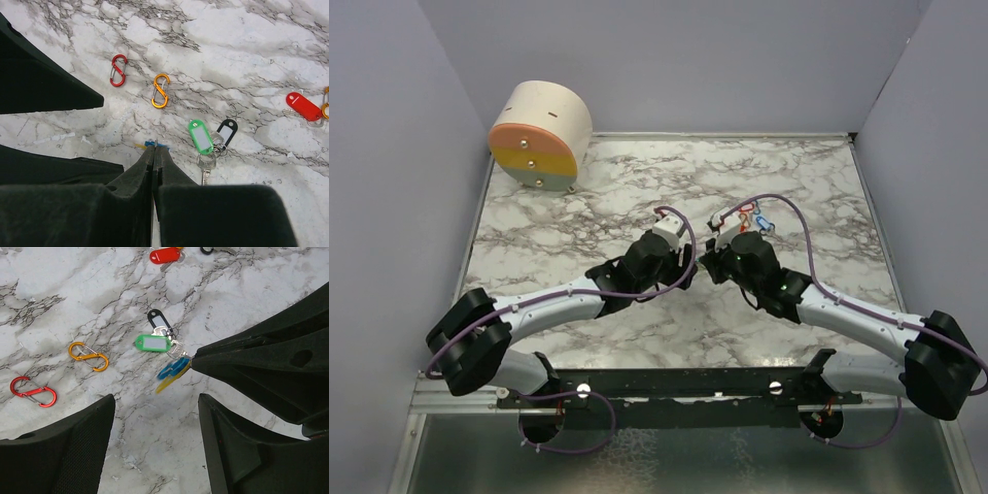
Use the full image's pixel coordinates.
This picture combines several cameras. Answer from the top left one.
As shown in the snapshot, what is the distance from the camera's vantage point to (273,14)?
30.4cm

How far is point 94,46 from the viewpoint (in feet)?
1.035

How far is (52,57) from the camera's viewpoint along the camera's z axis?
1.042ft

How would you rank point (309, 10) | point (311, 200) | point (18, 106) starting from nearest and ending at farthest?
point (18, 106) < point (311, 200) < point (309, 10)

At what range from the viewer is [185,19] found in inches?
12.36

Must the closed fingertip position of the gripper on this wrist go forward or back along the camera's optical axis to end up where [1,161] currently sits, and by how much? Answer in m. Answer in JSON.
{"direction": "back", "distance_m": 0.073}

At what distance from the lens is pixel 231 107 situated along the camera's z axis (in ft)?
0.910

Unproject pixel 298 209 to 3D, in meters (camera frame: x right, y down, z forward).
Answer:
(0.162, 0.103, 0.243)

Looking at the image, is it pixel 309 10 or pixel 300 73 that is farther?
pixel 309 10

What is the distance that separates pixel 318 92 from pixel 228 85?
0.120 meters

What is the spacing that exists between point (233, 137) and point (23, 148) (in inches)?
11.61

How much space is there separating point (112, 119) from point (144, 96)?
0.055m

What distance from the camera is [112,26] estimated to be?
0.321m

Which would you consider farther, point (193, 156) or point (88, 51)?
point (88, 51)

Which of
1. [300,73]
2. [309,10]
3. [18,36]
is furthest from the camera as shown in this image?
[309,10]

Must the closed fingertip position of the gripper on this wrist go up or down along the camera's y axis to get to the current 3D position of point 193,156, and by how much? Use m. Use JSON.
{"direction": "down", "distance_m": 0.023}

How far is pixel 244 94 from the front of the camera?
280 millimetres

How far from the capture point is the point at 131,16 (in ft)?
1.059

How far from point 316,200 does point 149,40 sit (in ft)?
1.022

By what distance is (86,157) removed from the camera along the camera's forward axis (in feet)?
0.911

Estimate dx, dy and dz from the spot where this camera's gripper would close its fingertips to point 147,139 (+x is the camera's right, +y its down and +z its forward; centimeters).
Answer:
(-1.7, 0.2, 12.7)

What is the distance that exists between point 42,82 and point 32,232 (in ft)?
0.433

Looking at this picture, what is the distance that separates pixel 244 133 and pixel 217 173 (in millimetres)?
64

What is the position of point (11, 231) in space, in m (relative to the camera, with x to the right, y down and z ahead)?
(-0.023, 0.016, 0.030)

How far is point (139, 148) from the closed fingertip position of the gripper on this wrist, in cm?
13.0

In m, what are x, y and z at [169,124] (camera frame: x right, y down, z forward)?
(0.005, 0.000, 0.279)

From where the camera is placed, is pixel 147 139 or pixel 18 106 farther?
pixel 147 139
